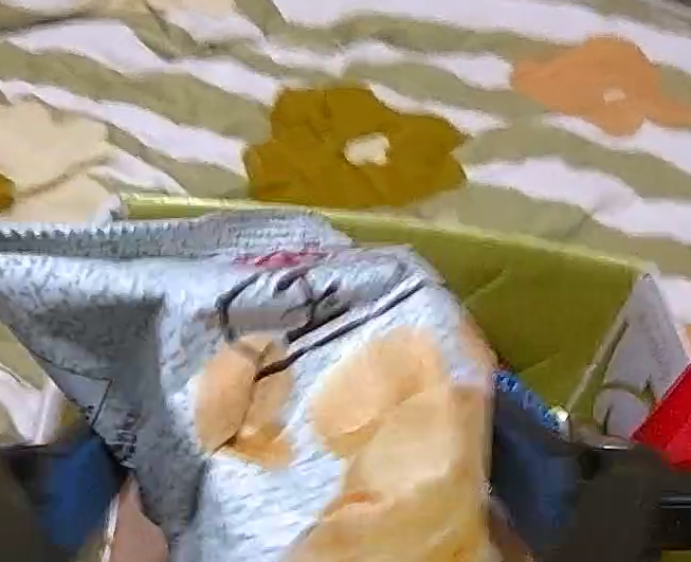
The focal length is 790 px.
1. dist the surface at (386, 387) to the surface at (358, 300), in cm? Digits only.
1.4
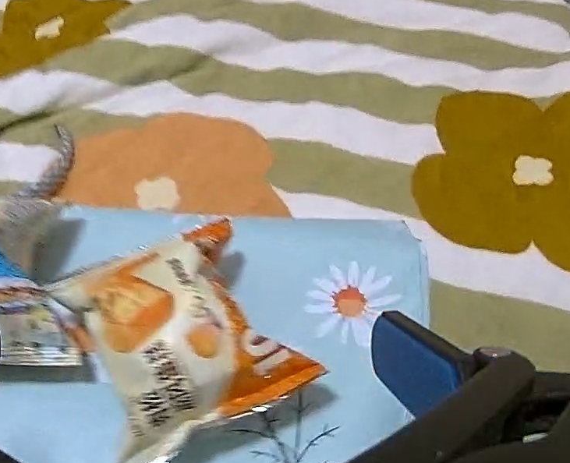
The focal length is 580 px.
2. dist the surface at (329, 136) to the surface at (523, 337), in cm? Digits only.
30.6
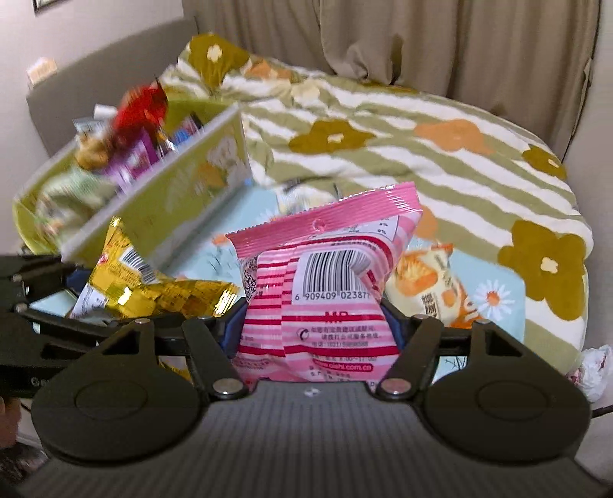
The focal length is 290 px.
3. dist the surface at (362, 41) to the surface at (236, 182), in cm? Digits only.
111.4
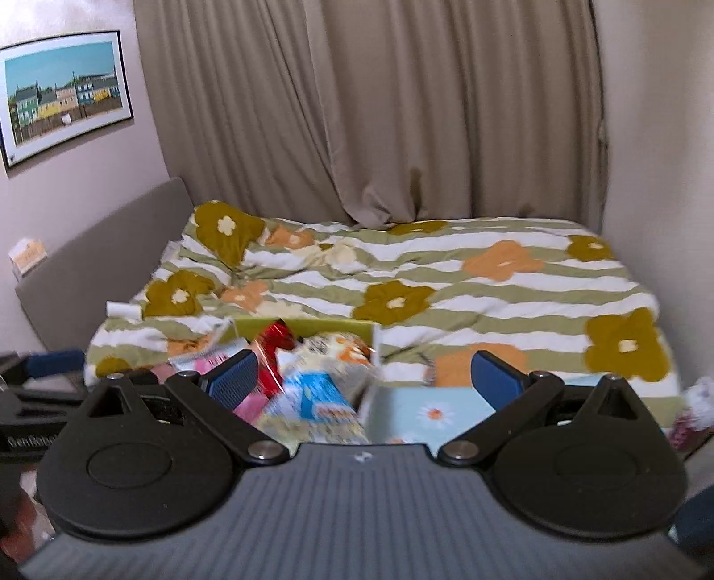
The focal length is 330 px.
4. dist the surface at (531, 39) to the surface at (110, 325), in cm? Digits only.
190.9
